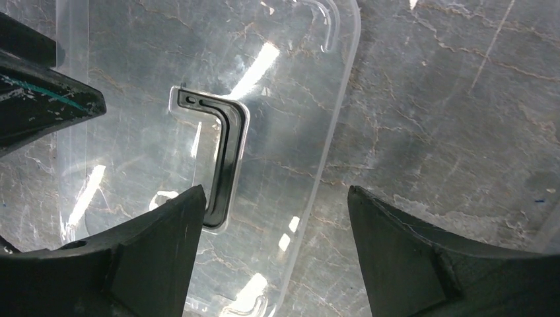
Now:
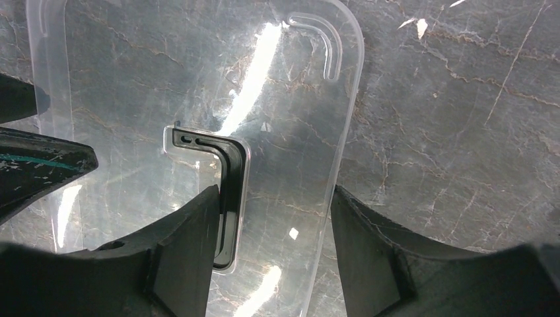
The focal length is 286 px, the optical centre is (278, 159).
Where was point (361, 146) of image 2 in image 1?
[354, 111]
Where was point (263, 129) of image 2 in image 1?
[264, 93]
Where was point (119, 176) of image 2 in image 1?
[127, 135]
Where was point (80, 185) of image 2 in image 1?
[89, 145]
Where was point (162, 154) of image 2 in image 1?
[167, 114]
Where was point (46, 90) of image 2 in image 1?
[65, 50]
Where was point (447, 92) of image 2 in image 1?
[435, 61]
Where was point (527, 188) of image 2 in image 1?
[507, 155]
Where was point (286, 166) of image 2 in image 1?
[283, 129]
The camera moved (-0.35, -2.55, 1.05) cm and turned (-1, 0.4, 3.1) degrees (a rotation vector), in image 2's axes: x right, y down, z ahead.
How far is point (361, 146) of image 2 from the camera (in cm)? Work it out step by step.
In image 1: (354, 111)
Lens distortion: small
With the camera's turn undone = (354, 111) rotated by (1, -0.4, -3.1) degrees = (349, 102)
Shift in y = 102 - 146 = -44 px
Pixels from centre = 102 - 159 = -57 px
Depth = (focal length * move down - pixels from centre * move ahead) / shift = (286 * (-2.55) - (-57) * 1.05) / (-44) = (-729.3 - (-59.85)) / (-44) = -669.45 / (-44) = 15.2 cm
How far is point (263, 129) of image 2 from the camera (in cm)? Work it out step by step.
In image 1: (264, 93)
Lens distortion: small
With the camera's turn undone = (264, 93) rotated by (1, -0.4, -3.1) degrees = (258, 89)
Shift in y = 89 - 129 = -40 px
Pixels from centre = 89 - 159 = -70 px
Depth = (focal length * move down - pixels from centre * move ahead) / shift = (286 * (-2.55) - (-70) * 1.05) / (-40) = (-729.3 - (-73.5)) / (-40) = -655.8 / (-40) = 16.4 cm
